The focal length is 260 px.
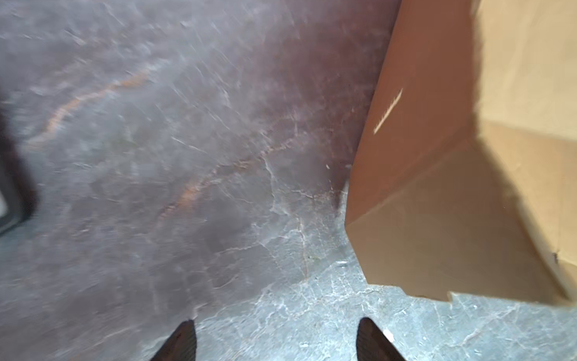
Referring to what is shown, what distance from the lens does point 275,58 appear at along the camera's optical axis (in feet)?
0.76

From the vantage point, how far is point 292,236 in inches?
7.63

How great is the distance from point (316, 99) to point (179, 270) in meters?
0.17

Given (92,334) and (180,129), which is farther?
(180,129)

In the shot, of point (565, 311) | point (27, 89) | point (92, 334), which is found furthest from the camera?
point (565, 311)

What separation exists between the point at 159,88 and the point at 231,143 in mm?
72

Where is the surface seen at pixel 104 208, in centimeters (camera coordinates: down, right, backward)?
(1.9, -13.0, -17.8)

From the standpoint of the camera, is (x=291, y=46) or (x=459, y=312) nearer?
(x=459, y=312)

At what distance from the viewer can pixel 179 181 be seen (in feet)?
0.63

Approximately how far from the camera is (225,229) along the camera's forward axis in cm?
18.8

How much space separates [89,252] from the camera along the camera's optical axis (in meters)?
0.17

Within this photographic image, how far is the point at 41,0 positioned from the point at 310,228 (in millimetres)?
283

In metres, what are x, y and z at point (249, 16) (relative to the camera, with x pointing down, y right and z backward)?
(-0.137, -0.035, -0.237)

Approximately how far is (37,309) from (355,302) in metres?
0.21

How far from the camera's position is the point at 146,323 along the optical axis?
0.17m

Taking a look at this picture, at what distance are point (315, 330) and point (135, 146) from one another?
0.588 ft

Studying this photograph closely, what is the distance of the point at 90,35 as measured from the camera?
0.21m

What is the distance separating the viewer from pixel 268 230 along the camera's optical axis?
192 millimetres

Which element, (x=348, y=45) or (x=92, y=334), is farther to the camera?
(x=348, y=45)

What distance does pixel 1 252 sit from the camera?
16.2 centimetres

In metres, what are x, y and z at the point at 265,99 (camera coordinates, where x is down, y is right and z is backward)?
(-0.063, -0.019, -0.219)

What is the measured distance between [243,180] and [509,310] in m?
0.22

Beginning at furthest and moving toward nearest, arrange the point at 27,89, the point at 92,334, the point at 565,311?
the point at 565,311
the point at 27,89
the point at 92,334
